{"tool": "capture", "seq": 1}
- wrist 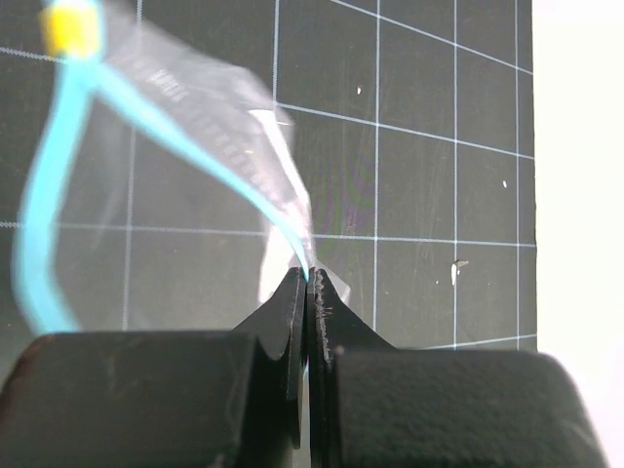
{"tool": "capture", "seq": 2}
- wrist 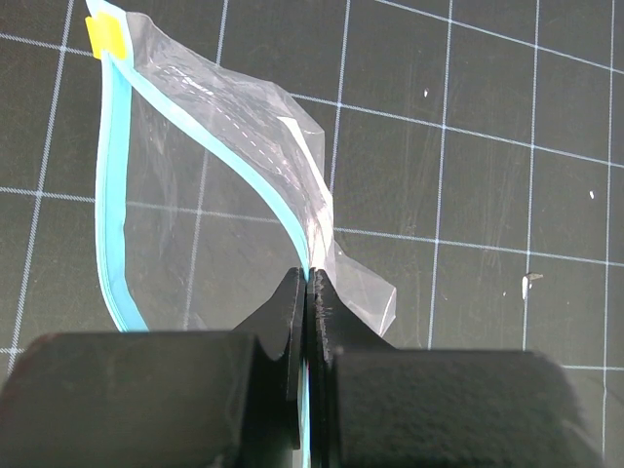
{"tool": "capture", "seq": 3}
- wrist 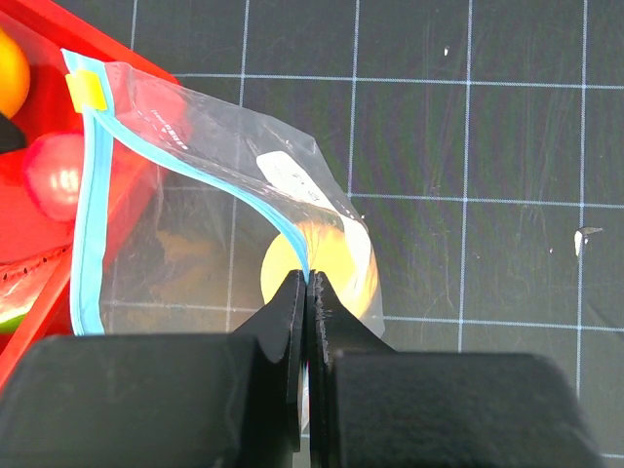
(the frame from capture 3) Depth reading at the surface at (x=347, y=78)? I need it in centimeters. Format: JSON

{"result_cm": 35.0}

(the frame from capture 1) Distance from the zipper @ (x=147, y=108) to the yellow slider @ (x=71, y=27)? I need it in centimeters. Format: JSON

{"result_cm": 6.7}

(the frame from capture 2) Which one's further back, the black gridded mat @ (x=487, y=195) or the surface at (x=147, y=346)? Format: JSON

{"result": "black gridded mat @ (x=487, y=195)"}

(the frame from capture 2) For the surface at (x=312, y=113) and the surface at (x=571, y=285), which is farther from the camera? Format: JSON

{"result": "surface at (x=571, y=285)"}

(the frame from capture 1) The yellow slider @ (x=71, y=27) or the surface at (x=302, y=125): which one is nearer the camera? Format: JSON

{"result": "yellow slider @ (x=71, y=27)"}

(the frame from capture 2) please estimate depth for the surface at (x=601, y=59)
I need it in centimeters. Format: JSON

{"result_cm": 41.7}

